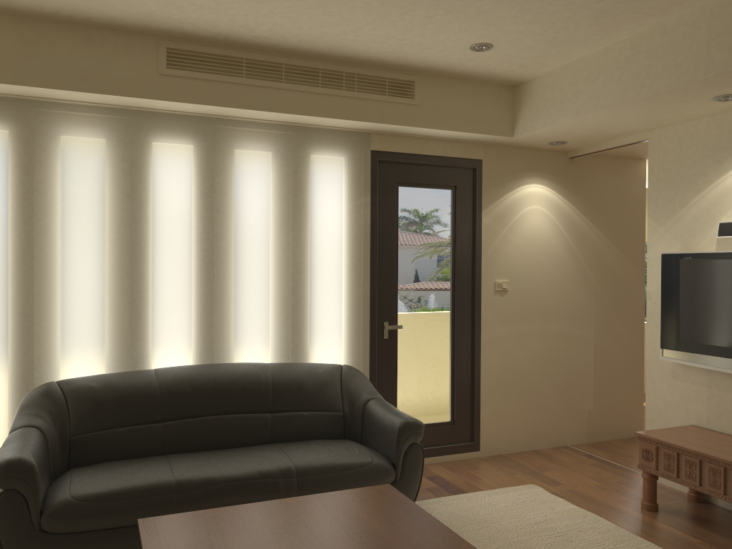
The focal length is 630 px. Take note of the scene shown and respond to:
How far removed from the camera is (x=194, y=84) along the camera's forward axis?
4035mm

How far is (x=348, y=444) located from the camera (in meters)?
3.97

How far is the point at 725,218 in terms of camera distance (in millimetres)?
4166

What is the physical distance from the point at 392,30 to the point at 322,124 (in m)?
0.96

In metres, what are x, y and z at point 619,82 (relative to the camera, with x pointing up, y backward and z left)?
(1.21, -3.98, -1.59)

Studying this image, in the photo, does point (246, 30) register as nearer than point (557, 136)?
Yes

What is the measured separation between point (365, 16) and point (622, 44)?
1.64 metres

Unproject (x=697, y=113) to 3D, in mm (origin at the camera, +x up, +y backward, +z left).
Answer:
(1065, -4188, -2189)

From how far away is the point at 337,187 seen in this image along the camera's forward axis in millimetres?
4721

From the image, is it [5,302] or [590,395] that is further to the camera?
[590,395]

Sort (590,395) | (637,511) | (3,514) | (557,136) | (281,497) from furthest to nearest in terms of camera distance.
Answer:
(590,395), (557,136), (637,511), (281,497), (3,514)

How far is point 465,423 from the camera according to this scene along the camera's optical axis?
5230 mm

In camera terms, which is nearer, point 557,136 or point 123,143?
point 123,143

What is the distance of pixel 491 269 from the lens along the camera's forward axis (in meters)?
5.29

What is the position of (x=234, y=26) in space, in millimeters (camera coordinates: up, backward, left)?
(1481, -3790, 789)

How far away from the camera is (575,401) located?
565cm

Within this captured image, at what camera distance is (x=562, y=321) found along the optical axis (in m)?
5.59

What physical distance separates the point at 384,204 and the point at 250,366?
163 cm

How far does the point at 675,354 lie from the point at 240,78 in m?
3.50

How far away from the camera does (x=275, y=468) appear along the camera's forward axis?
3.53 m

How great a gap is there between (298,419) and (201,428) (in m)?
0.62

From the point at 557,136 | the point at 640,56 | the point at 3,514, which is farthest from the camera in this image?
the point at 557,136

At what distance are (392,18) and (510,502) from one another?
10.4 ft
